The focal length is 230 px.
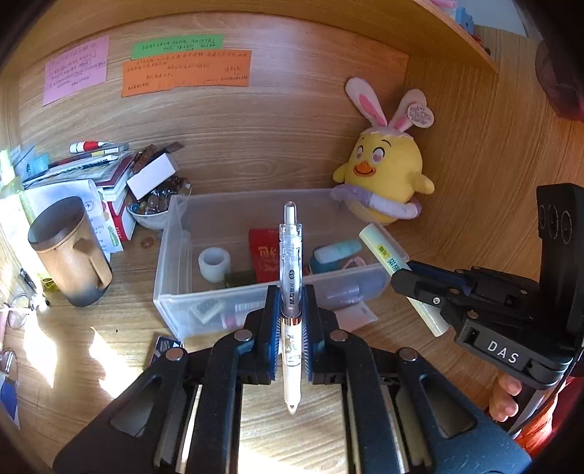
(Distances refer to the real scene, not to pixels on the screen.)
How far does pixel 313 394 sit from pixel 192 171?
37.1 centimetres

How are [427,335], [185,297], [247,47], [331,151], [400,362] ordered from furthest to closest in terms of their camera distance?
[331,151]
[247,47]
[427,335]
[185,297]
[400,362]

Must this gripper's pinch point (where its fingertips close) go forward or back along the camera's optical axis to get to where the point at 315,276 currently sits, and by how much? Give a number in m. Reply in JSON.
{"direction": "forward", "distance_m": 0.061}

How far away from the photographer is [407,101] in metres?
0.327

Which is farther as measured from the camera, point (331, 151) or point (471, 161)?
point (331, 151)

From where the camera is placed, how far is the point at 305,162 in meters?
0.423

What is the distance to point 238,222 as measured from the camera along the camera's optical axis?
1.033 feet

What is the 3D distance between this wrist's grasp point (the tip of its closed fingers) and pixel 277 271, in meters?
0.096

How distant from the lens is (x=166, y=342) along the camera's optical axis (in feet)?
0.594

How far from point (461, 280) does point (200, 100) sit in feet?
1.297

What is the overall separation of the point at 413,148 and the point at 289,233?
0.321m

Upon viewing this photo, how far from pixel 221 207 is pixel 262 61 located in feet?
0.802

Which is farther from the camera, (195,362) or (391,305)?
(391,305)

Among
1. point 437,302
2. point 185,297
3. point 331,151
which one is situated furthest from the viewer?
point 331,151

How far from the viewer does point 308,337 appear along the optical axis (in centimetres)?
8.0

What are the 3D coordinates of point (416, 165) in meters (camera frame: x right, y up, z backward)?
(0.205, 0.117, -0.316)

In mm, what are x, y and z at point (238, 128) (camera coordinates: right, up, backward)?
(-89, 179, -338)

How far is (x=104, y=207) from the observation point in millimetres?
222

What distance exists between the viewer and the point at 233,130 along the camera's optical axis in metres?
0.336

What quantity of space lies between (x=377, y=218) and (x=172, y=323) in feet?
1.092

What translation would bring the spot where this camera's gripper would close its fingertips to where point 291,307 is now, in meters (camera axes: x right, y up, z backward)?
(0.000, -0.003, 0.018)

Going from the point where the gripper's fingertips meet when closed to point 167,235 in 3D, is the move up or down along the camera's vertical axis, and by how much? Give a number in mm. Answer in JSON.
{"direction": "up", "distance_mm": 35}

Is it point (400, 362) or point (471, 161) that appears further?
point (471, 161)

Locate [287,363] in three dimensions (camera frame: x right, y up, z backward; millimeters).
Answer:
(-3, -75, -117)

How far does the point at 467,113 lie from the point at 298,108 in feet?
0.983

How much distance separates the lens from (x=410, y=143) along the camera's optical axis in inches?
12.47

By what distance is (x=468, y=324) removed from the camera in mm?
82
